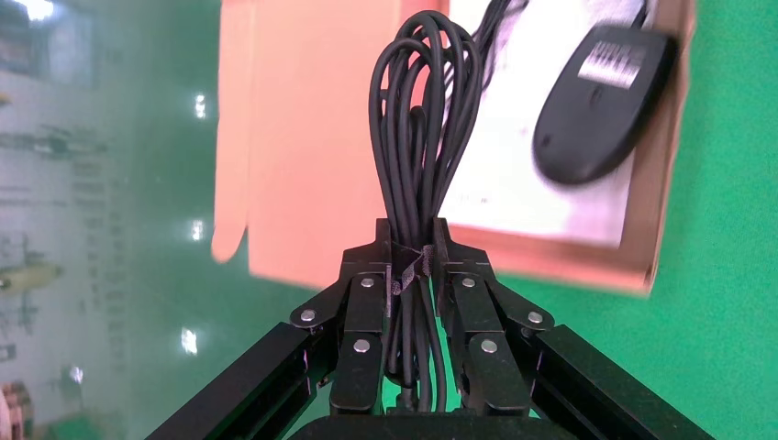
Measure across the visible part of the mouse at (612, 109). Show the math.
Actual size ≈ 6.0 cm
Endpoints: (557, 80), (643, 125)
Apparent size = sqrt((643 - 557)^2 + (125 - 80)^2) = 97 px
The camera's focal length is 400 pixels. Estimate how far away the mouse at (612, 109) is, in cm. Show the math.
Depth = focal length * actual size / apparent size = 400 * 6.0 / 97 = 24.7 cm
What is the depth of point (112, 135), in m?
0.750
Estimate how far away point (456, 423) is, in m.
0.070
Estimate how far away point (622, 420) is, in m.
0.080
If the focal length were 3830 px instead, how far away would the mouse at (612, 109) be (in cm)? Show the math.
Depth = focal length * actual size / apparent size = 3830 * 6.0 / 97 = 236.9 cm
